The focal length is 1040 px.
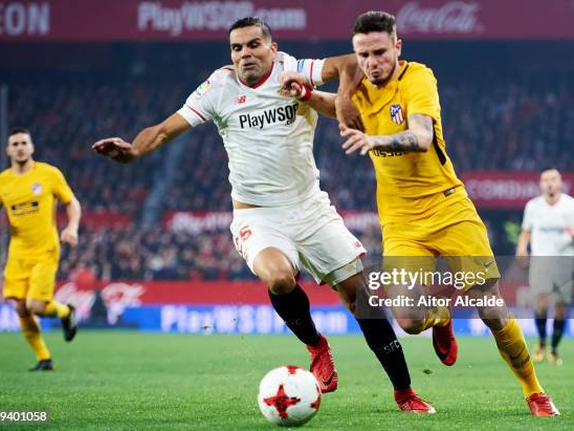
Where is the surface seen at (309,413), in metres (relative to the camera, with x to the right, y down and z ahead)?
(0.13, 1.16, 6.07)

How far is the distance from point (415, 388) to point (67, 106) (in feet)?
85.7

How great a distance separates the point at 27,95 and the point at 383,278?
28771 millimetres

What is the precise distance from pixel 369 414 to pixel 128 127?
87.8 feet

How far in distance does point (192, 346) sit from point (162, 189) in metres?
15.5

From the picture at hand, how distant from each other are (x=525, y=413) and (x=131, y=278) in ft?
55.0

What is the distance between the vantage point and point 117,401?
783 cm

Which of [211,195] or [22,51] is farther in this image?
[22,51]

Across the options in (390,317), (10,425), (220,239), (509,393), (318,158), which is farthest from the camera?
(318,158)

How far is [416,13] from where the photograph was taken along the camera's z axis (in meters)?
28.9

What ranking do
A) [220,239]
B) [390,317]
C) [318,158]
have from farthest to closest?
[318,158] > [220,239] > [390,317]

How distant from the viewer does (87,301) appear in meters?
21.9

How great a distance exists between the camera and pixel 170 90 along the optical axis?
1356 inches

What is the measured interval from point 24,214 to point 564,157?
2181 centimetres

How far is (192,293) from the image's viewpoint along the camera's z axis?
22.1 meters

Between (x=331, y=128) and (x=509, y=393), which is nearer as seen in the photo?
(x=509, y=393)

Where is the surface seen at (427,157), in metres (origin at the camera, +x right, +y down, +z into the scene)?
(0.91, -0.37, 6.67)

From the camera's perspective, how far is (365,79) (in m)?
6.75

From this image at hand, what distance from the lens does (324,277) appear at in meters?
7.33

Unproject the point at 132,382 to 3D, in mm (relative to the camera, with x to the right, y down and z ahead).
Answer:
(-1453, 1566, 9767)

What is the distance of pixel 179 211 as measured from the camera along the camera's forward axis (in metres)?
29.3

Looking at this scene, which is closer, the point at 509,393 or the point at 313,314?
the point at 509,393

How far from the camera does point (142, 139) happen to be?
6.77 m
